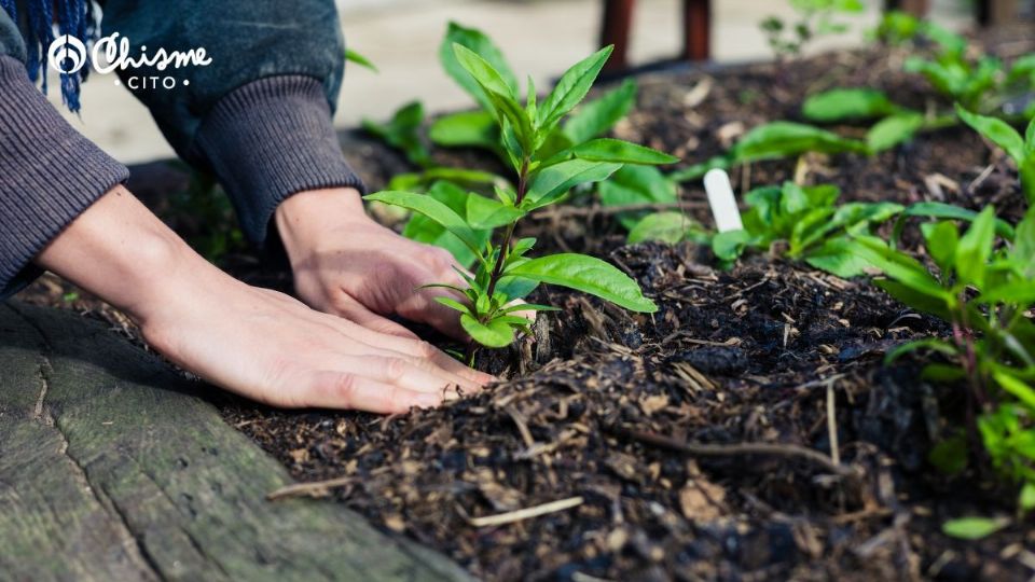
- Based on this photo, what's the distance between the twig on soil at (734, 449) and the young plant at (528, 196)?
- ~0.181m
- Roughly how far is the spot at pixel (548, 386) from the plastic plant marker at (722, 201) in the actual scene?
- ~0.291m
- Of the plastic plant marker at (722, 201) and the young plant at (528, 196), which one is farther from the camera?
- the plastic plant marker
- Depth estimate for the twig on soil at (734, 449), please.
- ~0.786m
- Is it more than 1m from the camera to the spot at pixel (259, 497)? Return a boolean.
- false
